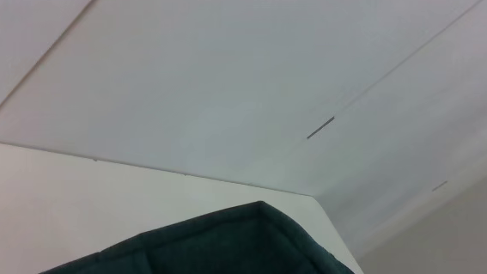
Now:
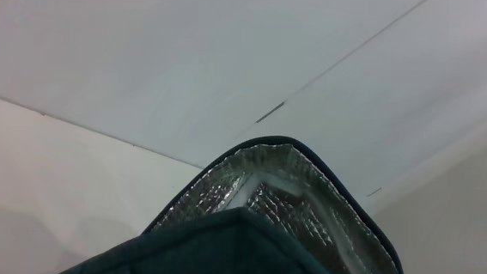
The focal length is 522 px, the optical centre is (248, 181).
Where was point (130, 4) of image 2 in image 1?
[169, 54]
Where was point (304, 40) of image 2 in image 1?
[349, 59]
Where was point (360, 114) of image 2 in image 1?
[417, 117]
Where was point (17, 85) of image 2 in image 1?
[68, 138]
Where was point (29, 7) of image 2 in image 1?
[72, 71]
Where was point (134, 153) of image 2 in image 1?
[185, 182]
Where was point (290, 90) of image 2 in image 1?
[339, 106]
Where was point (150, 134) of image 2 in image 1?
[200, 163]
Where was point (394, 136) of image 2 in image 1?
[457, 132]
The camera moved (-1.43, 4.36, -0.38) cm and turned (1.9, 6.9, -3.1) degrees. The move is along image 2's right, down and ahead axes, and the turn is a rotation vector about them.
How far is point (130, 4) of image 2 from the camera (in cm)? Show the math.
Same point in image 1: (169, 54)
Lens distortion: small
Corrected for the turn = (169, 54) rotated by (-1.9, -6.9, 3.1) degrees = (111, 63)
Disparity in y = 63 - 4 = 59 px
Pixels from centre = 63 - 181 = -118 px
Depth = (focal length * move down - pixels from centre * move ahead) / disparity = (522 * 4.36 - (-118) * (-0.38)) / 59 = (2275.92 - 44.84) / 59 = 2231.08 / 59 = 37.8 cm
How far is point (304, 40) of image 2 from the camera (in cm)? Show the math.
Same point in image 1: (349, 59)
Lens distortion: small
Corrected for the turn = (349, 59) rotated by (-1.9, -6.9, 3.1) degrees = (290, 83)
Disparity in y = 83 - 40 = 43 px
Pixels from centre = 83 - 181 = -98 px
Depth = (focal length * move down - pixels from centre * move ahead) / disparity = (522 * 4.36 - (-98) * (-0.38)) / 43 = (2275.92 - 37.24) / 43 = 2238.68 / 43 = 52.1 cm
